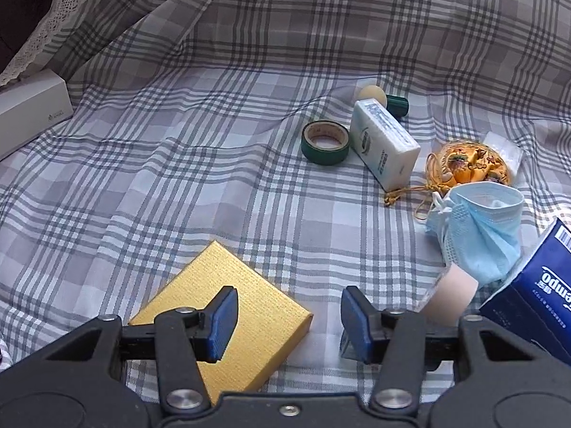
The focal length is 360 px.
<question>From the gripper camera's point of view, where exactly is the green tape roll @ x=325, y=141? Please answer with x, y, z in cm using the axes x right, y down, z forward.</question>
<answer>[3.5, -7.3, 35.5]</answer>
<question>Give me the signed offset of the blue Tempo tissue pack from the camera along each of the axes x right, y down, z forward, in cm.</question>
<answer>[17.9, 6.2, 19.3]</answer>
